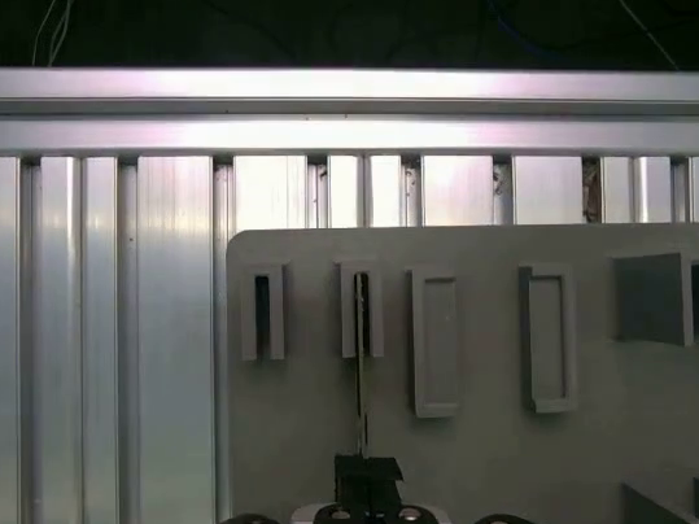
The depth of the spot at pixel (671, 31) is one hundred thirteen centimetres.
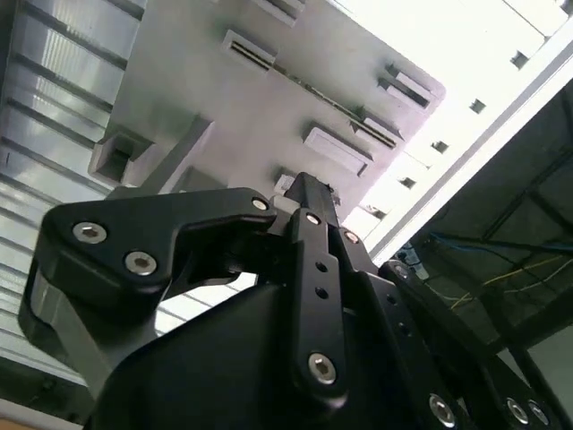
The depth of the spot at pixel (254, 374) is seven centimetres.
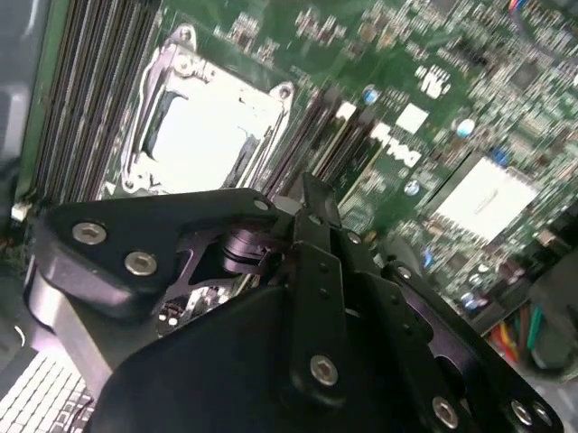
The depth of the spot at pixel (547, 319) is twenty centimetres.
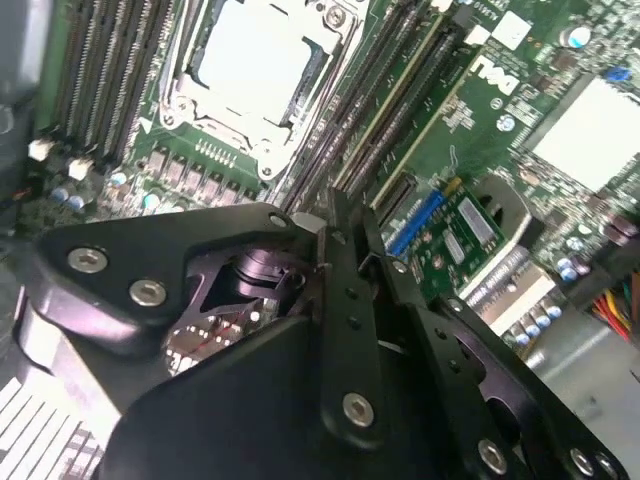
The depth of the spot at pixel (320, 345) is eight centimetres.
